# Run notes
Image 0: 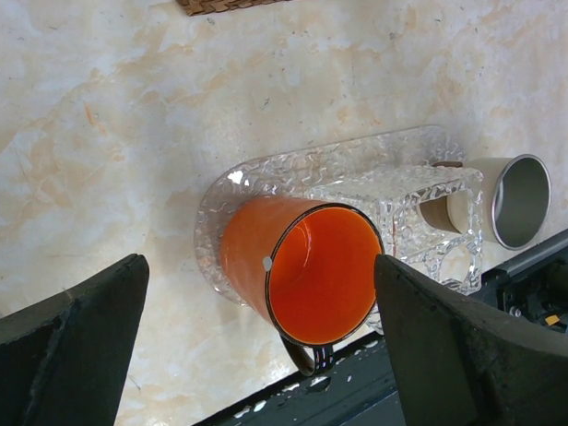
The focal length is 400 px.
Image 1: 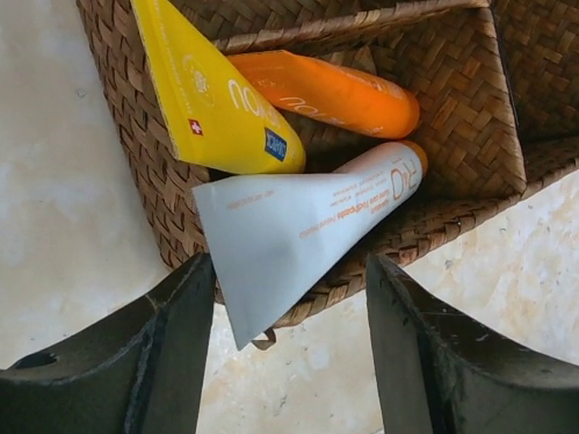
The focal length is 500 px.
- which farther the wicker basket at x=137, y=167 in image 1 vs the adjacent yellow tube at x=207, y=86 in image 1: The wicker basket
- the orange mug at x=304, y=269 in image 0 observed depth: 322 mm
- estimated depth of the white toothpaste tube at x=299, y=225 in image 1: 157 mm
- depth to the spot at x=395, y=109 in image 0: 367 mm
